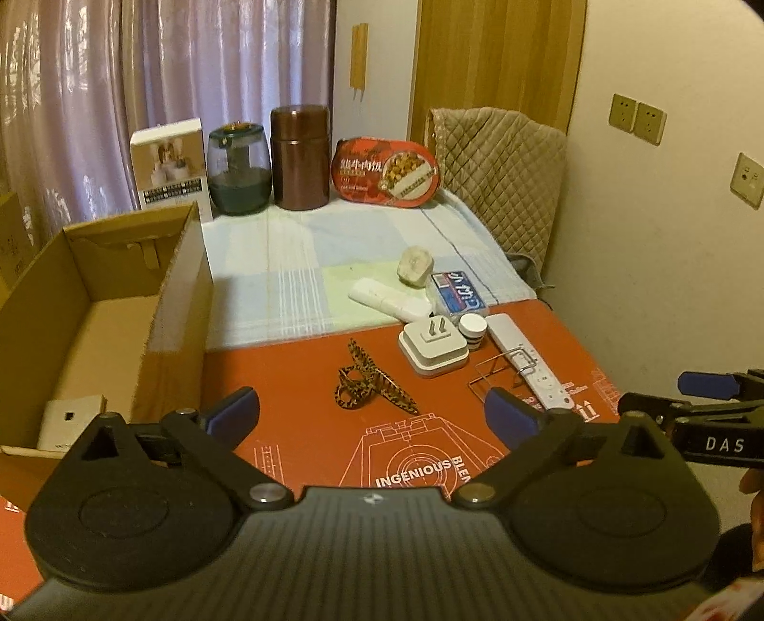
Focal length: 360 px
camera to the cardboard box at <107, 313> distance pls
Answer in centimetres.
Roughly 38.9 centimetres.
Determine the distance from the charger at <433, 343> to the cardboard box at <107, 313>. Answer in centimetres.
It comes to 42.7 centimetres.
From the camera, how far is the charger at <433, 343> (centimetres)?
Depth: 36.2 centimetres.
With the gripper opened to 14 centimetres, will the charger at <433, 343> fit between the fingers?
Yes.
